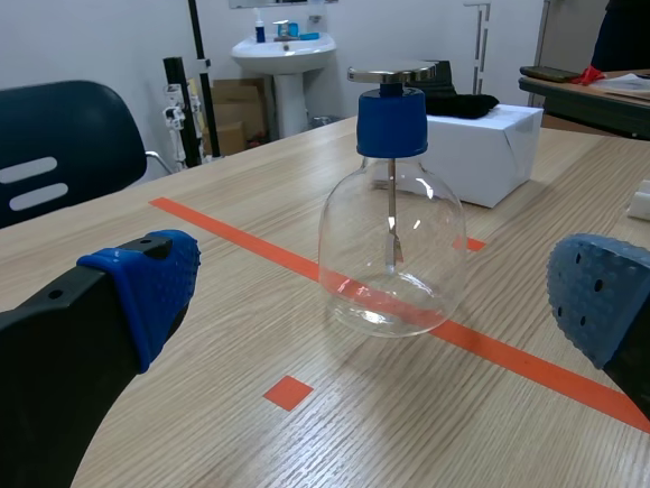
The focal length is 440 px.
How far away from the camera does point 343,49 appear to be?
95.10 inches

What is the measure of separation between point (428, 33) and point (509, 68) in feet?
1.670

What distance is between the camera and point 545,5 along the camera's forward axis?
2.294 metres

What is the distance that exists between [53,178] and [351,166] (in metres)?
0.544

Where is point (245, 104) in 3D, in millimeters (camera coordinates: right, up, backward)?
(-424, 747, -2393)

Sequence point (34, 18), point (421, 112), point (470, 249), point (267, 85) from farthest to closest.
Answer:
point (267, 85) → point (34, 18) → point (470, 249) → point (421, 112)

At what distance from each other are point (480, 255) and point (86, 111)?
29.68 inches

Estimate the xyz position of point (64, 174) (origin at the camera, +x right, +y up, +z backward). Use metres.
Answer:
(-0.464, 0.124, -0.789)

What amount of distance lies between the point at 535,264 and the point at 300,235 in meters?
0.204

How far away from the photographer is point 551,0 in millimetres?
2293

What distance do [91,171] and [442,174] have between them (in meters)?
0.664

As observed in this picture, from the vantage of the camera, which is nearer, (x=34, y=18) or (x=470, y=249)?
(x=470, y=249)

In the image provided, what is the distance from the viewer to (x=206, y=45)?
242.5 centimetres

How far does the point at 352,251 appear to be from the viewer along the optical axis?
24.2 centimetres

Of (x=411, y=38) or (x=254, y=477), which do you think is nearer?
(x=254, y=477)

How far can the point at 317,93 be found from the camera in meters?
2.530

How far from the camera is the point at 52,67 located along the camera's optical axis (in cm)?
168.5

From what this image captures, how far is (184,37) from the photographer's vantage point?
84.25 inches

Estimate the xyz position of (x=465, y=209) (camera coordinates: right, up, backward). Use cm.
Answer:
(14.4, 3.5, -45.0)

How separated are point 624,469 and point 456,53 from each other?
2540 millimetres

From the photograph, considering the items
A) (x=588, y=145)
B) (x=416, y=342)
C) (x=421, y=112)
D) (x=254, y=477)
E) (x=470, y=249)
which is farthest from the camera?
(x=588, y=145)

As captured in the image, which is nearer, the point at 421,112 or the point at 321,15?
the point at 421,112

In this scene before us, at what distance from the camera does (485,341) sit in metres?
0.274
